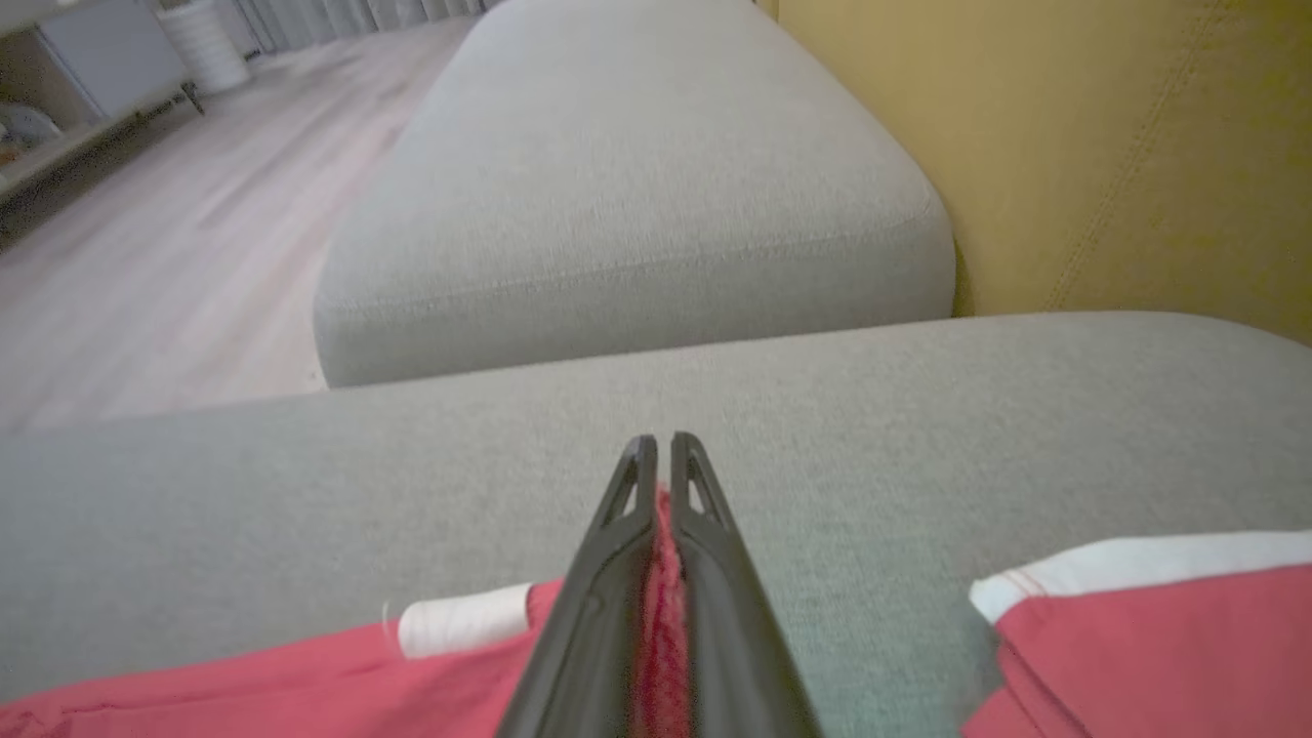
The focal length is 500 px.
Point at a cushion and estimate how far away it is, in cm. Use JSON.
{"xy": [644, 191], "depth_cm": 40.2}
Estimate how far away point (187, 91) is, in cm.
209.7
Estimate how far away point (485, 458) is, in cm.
22.3
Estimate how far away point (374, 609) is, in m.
0.17
